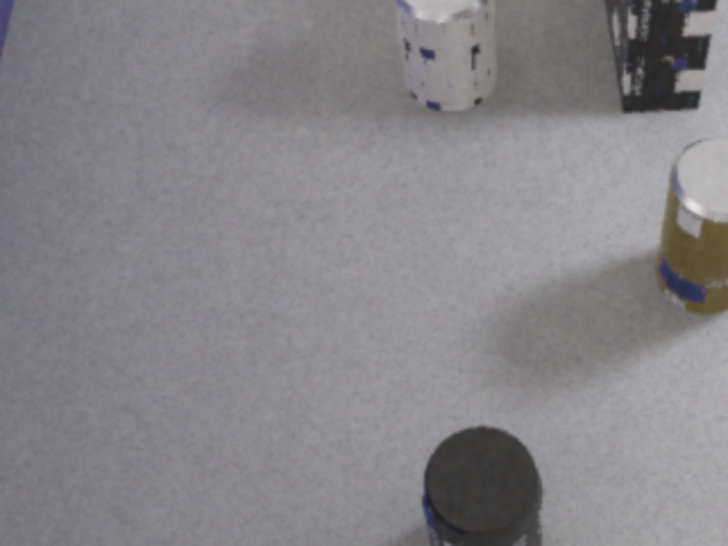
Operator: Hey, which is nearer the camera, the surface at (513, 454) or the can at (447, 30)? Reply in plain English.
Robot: The surface at (513, 454), I think.
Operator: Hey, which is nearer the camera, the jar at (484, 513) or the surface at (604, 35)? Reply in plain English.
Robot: The jar at (484, 513), I think.
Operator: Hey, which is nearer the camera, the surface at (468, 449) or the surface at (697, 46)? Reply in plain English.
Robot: The surface at (468, 449), I think.
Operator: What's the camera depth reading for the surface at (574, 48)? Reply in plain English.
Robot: The surface at (574, 48) sits about 92 cm away.
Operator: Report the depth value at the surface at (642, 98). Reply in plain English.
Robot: Looks like 86 cm.
